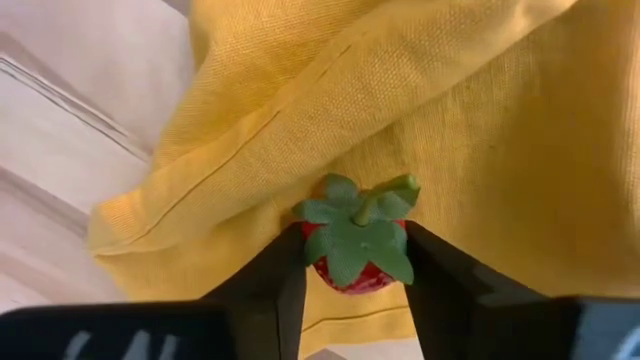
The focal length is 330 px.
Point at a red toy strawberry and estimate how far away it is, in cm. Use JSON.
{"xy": [354, 230], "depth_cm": 9.5}
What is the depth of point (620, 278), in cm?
8.2
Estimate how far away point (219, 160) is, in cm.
9.0
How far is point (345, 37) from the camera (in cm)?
7.4
